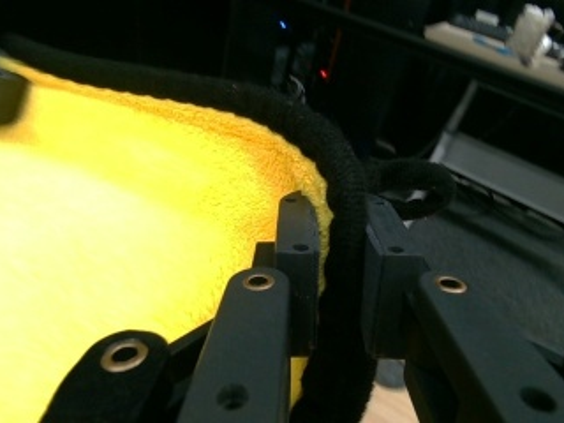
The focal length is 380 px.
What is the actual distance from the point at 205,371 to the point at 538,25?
3.670 ft

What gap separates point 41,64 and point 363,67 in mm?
1489

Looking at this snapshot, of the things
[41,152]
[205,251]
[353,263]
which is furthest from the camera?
[41,152]

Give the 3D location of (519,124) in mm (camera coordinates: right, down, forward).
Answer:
(986, -363, 1536)

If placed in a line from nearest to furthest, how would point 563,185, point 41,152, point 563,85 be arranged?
1. point 41,152
2. point 563,85
3. point 563,185

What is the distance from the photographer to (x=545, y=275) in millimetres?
1430

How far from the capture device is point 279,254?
0.253 feet

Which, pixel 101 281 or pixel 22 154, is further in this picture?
pixel 22 154

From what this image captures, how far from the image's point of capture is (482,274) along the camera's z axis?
1379 mm

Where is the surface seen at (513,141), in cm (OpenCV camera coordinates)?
(99.5, -29.9, 158.8)

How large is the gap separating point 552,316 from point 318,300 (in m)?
1.548

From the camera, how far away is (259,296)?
0.218ft

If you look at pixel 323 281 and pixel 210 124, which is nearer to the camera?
pixel 323 281

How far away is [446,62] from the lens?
83.2 cm

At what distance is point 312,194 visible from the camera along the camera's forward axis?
10.1 cm

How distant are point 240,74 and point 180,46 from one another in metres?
0.220

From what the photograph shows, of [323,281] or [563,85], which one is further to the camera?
[563,85]

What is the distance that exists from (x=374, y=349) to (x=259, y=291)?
30mm

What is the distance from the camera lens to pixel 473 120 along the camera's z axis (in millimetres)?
1556

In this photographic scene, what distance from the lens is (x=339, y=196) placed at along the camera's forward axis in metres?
0.092

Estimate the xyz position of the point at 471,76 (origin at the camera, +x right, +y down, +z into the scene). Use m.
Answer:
(0.419, -0.298, 0.822)

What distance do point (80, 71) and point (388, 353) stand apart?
0.493ft

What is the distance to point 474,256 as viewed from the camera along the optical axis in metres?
1.456
